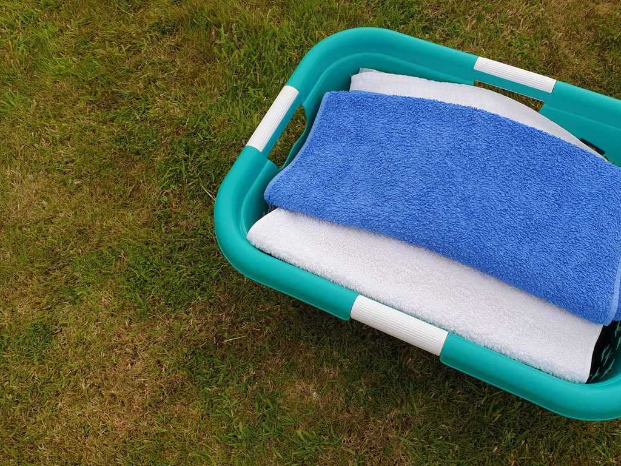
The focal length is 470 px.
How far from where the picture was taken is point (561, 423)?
1112 mm

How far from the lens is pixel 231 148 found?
1.47 meters

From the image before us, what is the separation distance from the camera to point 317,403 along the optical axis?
120 cm

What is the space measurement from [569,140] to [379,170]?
1.46 feet

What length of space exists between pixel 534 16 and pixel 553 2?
82 millimetres

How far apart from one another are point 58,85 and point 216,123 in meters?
0.57

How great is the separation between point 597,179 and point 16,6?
194 centimetres

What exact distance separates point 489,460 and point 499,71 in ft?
2.99

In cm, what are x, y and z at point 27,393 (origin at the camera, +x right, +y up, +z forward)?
(-75, -43, 131)

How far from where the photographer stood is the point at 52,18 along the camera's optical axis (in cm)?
171

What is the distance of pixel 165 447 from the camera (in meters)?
1.21

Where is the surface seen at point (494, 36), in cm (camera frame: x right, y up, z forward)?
(59, 63, 148)

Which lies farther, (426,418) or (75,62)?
(75,62)

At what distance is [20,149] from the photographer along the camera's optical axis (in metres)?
1.56

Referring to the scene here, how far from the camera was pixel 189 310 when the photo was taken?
4.33ft

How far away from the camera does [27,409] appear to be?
1.30 m

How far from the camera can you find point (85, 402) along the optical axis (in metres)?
1.28

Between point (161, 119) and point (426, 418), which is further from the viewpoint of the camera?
point (161, 119)

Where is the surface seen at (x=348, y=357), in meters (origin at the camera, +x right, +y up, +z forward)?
(0.10, -0.32, 1.22)

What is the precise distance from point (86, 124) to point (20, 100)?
26 centimetres
